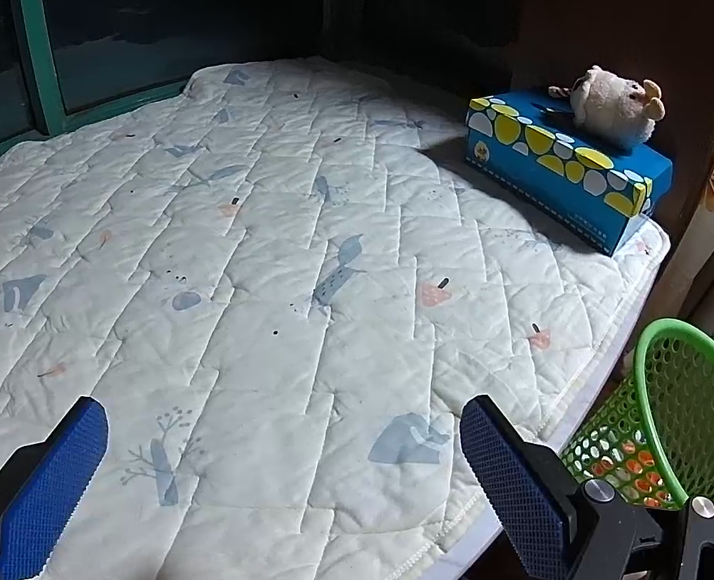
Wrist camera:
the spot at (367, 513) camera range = 22 centimeters.
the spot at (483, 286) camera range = 36 centimeters.
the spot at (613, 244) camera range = 40 centimeters.
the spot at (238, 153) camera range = 50 centimeters.
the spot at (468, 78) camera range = 74 centimeters.
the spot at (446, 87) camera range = 76 centimeters.
